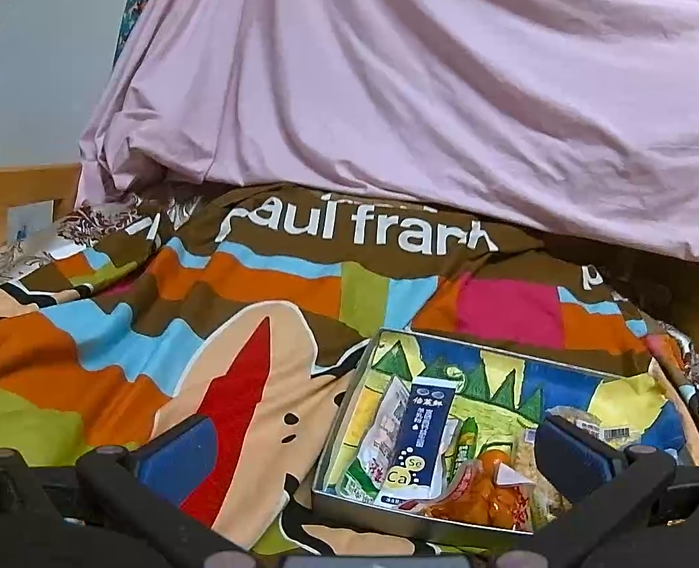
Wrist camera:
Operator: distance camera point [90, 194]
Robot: Around 74.7 cm.
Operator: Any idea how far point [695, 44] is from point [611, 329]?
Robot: Around 49.3 cm.
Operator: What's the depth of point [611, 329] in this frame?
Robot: Around 58.9 cm.
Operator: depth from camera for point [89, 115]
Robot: Around 105.1 cm.
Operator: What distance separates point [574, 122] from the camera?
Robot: Around 66.0 cm.
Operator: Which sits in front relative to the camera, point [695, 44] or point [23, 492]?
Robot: Point [23, 492].
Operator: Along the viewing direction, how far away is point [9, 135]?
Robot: Around 106.8 cm.
